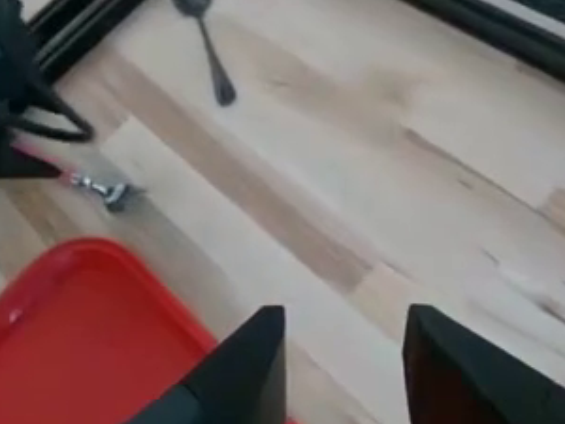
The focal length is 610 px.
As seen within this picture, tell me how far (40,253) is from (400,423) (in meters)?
0.33

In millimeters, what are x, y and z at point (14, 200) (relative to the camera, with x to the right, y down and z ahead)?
(-243, -10, 554)

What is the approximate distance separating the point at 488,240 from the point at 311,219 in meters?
0.13

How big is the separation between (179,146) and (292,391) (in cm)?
23.6

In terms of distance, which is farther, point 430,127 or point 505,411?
point 430,127

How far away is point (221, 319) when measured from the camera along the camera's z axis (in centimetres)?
44.0

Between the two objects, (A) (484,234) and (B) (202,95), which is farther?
(B) (202,95)

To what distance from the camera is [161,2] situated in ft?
2.04

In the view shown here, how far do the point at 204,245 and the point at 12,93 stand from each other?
0.573 feet

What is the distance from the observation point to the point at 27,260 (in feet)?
1.70

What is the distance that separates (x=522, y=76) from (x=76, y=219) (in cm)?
38.0

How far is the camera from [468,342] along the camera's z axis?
0.288ft

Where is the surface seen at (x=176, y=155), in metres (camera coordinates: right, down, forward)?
(-0.091, -0.048, 0.523)

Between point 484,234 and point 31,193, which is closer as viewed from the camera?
point 484,234

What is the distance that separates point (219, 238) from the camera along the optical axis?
473mm

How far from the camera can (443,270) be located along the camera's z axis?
1.342 feet

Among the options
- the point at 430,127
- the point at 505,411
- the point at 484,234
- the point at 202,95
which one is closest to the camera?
the point at 505,411

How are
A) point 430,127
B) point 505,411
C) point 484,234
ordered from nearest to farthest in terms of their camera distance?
point 505,411
point 484,234
point 430,127

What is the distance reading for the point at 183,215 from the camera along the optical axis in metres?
0.49

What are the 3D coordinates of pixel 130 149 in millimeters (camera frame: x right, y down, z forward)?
(-134, -55, 540)

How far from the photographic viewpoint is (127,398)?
431 millimetres

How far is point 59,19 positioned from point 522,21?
0.45 metres

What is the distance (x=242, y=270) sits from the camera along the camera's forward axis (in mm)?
453
